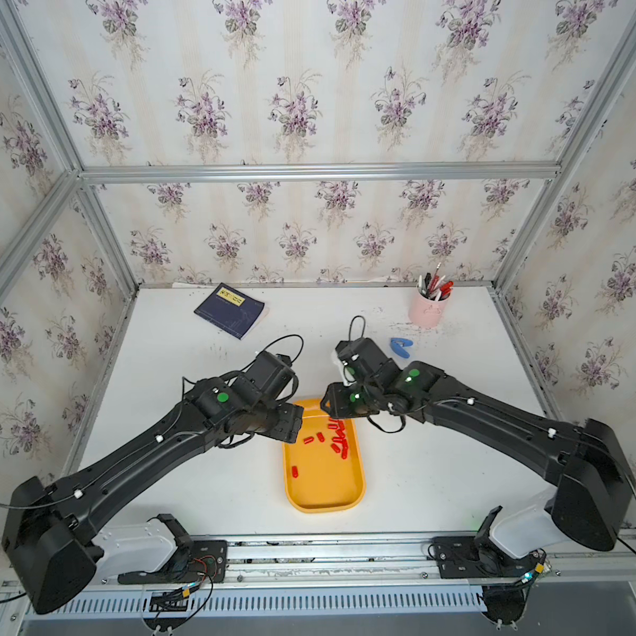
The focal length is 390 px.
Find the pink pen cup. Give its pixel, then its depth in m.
(424, 314), 1.067 m
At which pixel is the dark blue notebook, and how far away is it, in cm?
(238, 313), 114.3 cm
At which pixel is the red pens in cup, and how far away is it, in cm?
(434, 285), 108.6 cm
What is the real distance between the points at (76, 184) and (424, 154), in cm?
85.1
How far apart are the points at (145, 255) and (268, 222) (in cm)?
39.4
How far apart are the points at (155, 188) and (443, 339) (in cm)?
88.4
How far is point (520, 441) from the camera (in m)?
0.472
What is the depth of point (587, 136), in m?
0.882
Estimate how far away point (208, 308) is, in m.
1.155
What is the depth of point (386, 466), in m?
0.876
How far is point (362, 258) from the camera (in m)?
1.212
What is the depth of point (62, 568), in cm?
39.2
